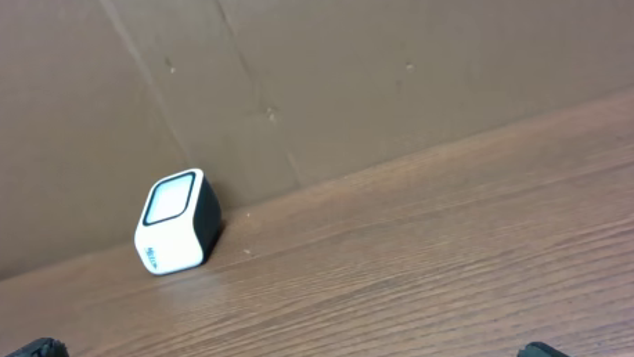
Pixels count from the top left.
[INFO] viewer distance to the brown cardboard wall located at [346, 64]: 22.8 inches
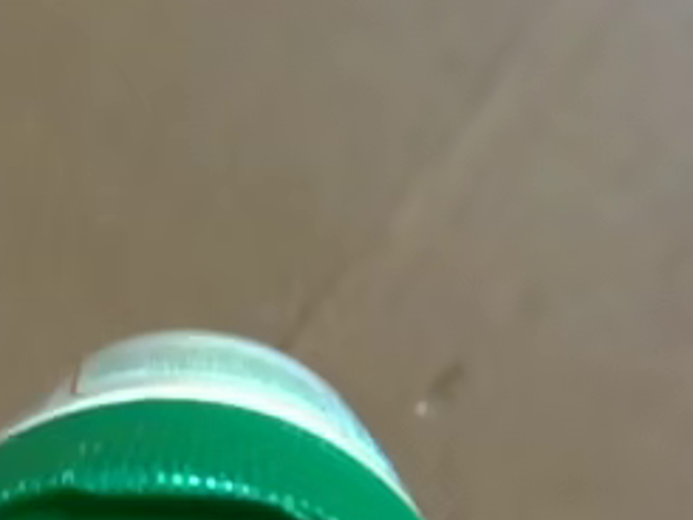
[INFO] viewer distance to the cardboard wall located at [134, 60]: 11.2 inches
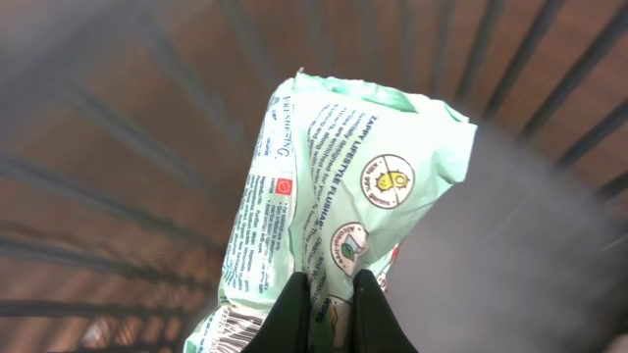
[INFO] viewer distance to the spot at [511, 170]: 10.8 inches
